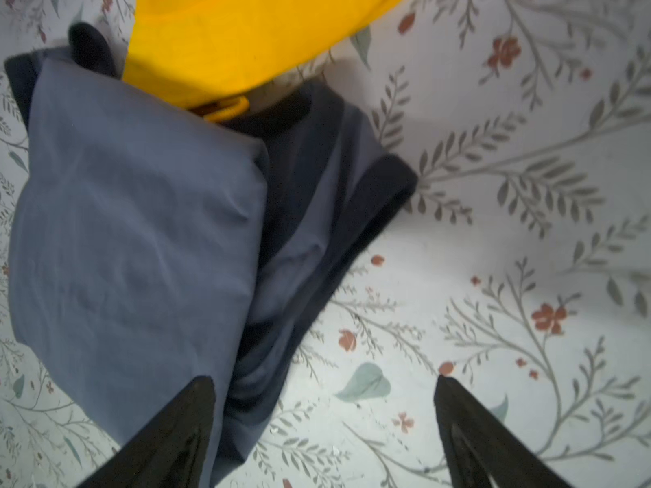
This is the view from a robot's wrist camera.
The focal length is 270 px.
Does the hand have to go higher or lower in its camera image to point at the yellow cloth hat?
up
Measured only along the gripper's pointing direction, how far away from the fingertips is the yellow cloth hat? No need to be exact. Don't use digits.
twelve centimetres
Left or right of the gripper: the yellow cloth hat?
left
